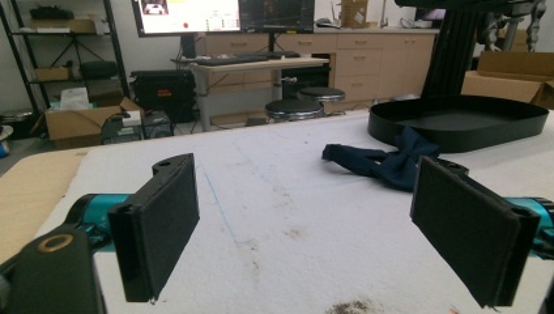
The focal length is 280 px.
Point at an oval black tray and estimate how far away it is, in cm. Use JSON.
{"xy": [459, 121], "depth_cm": 48.2}
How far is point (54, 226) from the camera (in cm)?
22.1
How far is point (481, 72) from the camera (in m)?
2.043
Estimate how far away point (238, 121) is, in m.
2.497
